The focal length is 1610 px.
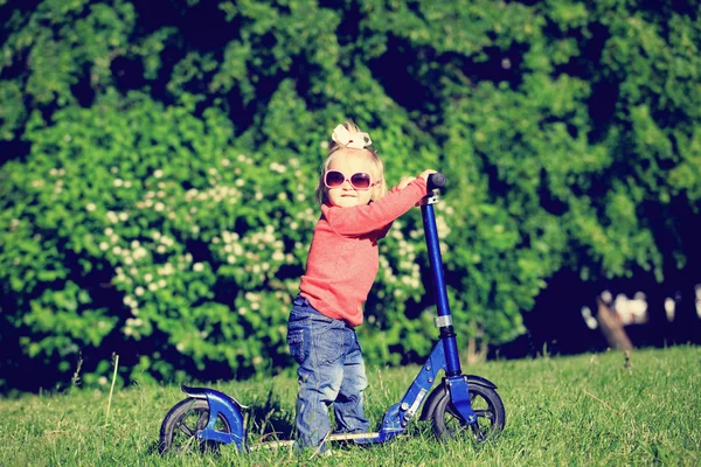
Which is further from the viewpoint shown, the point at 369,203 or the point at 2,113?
the point at 2,113

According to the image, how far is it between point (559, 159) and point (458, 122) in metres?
1.05

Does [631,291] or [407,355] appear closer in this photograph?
[407,355]

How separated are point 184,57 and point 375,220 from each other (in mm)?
9007

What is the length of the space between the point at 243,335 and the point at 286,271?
2.66 ft

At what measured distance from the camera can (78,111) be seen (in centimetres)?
1434

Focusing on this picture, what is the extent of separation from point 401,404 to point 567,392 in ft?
6.58

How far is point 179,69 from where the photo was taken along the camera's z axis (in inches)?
595

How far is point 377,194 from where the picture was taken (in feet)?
23.9

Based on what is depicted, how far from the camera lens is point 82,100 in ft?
51.7

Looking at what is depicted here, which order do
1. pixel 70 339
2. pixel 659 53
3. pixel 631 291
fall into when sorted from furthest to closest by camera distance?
pixel 631 291 > pixel 659 53 > pixel 70 339

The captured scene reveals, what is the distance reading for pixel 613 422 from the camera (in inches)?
287

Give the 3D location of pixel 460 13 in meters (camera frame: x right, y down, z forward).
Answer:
(1.06, -2.11, 15.45)

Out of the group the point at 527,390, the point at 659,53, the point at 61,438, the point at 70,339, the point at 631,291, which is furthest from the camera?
the point at 631,291

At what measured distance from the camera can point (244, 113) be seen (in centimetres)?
1596

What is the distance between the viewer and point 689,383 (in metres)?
9.00

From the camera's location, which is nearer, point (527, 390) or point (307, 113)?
point (527, 390)

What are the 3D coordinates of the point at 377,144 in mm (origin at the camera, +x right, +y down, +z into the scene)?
(241, -786, 14148)

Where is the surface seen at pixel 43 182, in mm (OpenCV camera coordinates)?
(-2428, -402, 12742)

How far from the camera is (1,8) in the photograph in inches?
598

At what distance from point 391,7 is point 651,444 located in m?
9.19

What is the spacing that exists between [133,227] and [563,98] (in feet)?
17.4

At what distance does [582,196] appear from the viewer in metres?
16.5
